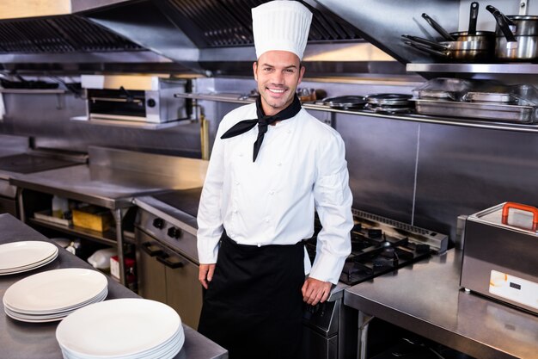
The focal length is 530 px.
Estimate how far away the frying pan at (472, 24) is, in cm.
192.9
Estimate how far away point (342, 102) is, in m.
2.239
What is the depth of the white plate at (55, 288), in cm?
152.6
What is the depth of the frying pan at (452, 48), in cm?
188.2
